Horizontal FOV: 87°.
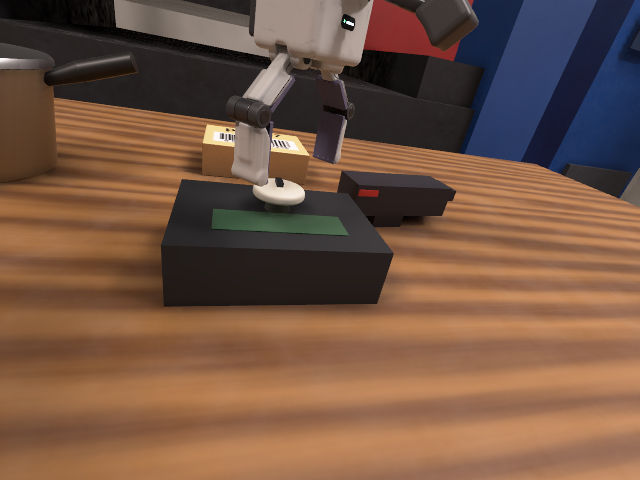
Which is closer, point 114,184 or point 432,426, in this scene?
point 432,426

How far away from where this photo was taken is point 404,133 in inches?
46.04

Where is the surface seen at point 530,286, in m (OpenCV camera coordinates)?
(0.245, 0.054, 0.394)

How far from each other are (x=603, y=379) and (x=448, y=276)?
154 millimetres

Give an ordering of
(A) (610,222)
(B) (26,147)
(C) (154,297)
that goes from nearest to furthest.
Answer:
(C) (154,297)
(B) (26,147)
(A) (610,222)

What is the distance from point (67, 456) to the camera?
0.534 feet

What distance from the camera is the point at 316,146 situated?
0.323 meters

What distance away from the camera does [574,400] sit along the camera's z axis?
25.2 cm

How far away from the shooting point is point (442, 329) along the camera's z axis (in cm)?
29.7

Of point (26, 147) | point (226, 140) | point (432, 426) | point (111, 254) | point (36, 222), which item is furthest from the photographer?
point (226, 140)

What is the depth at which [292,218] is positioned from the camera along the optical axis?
30.7 centimetres

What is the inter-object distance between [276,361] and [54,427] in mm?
122

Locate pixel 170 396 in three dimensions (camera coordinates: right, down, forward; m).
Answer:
(-0.087, 0.092, 0.198)

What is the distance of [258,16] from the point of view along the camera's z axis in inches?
8.60

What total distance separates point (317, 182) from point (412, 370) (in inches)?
15.28

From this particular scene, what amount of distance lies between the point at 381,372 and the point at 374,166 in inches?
22.16

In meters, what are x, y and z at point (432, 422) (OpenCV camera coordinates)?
(0.071, 0.116, 0.215)

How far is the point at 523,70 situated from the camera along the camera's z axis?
44.15 inches

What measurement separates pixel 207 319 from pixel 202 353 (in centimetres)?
3.3

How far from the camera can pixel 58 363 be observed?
203 mm

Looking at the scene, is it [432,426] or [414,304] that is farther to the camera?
[414,304]

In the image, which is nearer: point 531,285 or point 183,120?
point 531,285

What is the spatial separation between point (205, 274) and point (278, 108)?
0.891m
